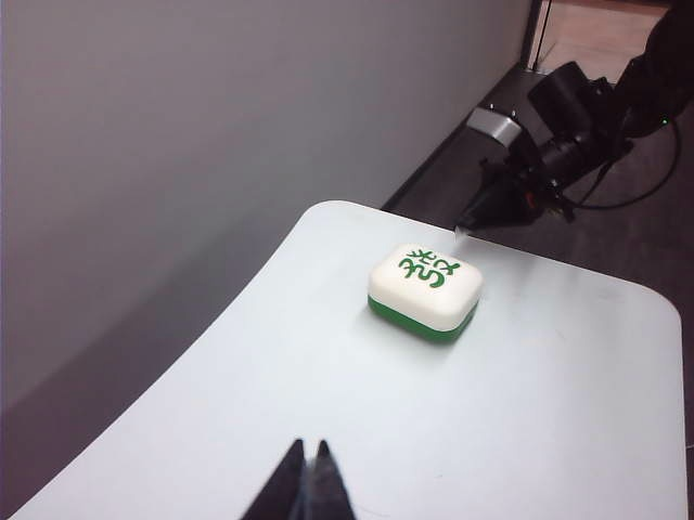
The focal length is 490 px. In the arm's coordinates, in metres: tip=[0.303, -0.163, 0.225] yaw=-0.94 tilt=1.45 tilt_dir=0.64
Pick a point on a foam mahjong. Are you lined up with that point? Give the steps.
Foam mahjong: at (425, 290)
Going straight down, the gripper lands: below the picture
Offset right in the picture ≈ 0.058 m
Offset up in the picture ≈ 0.310 m
Picture right, in the arm's axes = (cos(yaw), sin(yaw)) = (cos(-0.94), sin(-0.94)) = (0.590, -0.808)
Picture up, in the arm's axes = (-sin(yaw), cos(yaw)) = (0.808, 0.590)
Move = offset right * picture right + offset up * picture up = 0.058 * (0.590, -0.808) + 0.310 * (0.808, 0.590) = (0.285, 0.136) m
Target = tip + move = (0.303, -0.163) + (0.285, 0.136) = (0.588, -0.027) m
Length of the move = sqrt(0.285^2 + 0.136^2) = 0.316 m
Lined up (within 0.02 m)? 0.316 >= 0.02, so no
